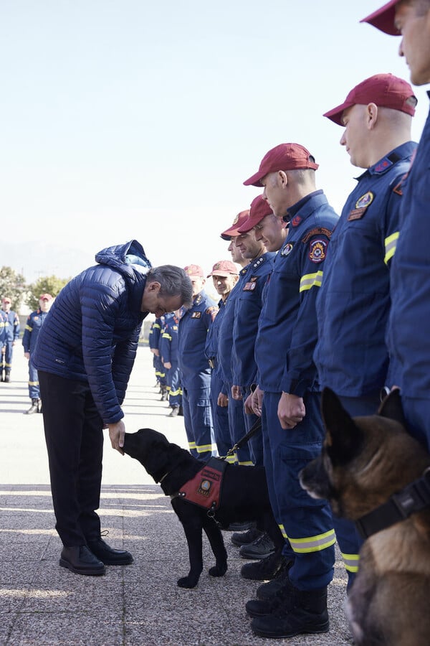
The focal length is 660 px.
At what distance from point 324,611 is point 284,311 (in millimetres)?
1737

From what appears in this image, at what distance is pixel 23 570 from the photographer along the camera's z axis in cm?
456

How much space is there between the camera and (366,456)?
184 centimetres

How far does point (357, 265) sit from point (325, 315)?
0.84ft

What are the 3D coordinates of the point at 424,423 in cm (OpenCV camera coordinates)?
(60, 29, 188)

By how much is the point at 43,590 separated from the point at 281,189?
118 inches

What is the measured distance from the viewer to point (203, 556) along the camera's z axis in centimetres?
511

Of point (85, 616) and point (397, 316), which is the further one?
point (85, 616)

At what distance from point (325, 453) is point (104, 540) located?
13.1 ft

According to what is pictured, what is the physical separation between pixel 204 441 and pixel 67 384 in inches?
138

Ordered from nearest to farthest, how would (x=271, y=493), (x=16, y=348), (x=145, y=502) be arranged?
(x=271, y=493) → (x=145, y=502) → (x=16, y=348)

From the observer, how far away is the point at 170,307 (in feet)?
15.8

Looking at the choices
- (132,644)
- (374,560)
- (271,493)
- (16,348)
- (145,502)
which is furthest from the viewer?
(16,348)

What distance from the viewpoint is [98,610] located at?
3906 millimetres

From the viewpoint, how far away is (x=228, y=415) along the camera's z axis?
6.96 metres

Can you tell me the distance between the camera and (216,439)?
7359mm

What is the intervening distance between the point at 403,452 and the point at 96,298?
3107 millimetres

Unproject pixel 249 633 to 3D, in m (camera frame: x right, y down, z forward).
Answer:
(0.19, 1.72, 3.64)

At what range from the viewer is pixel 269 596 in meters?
4.01

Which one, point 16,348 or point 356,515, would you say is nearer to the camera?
point 356,515

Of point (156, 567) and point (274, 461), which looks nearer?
point (274, 461)

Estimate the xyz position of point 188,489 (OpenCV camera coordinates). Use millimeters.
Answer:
(-191, 1177, 4648)

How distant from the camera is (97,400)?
4.62m
